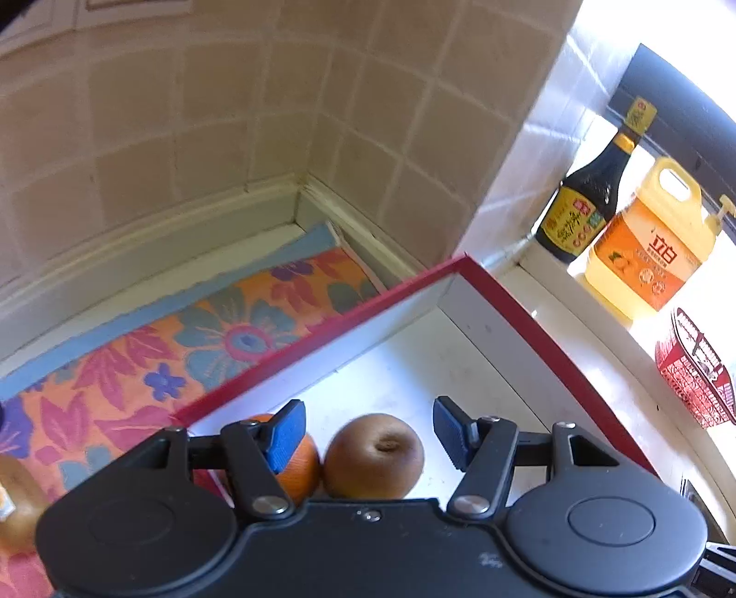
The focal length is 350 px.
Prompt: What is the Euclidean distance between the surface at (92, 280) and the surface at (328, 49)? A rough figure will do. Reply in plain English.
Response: Going straight from the surface at (92, 280) to the surface at (328, 49) covers 30 cm.

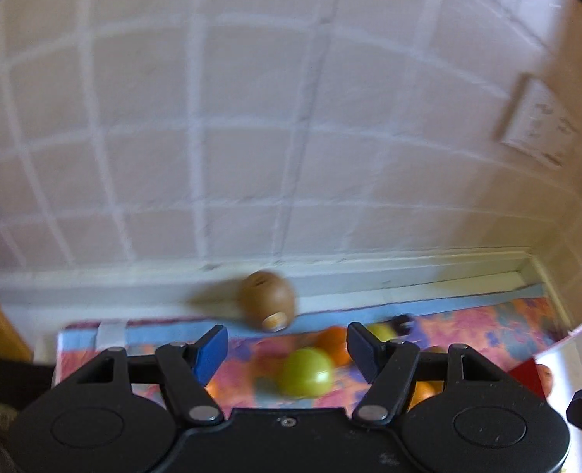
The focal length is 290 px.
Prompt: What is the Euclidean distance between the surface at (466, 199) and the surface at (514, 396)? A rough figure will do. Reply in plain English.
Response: Going straight from the surface at (466, 199) to the surface at (514, 396) covers 30 cm.

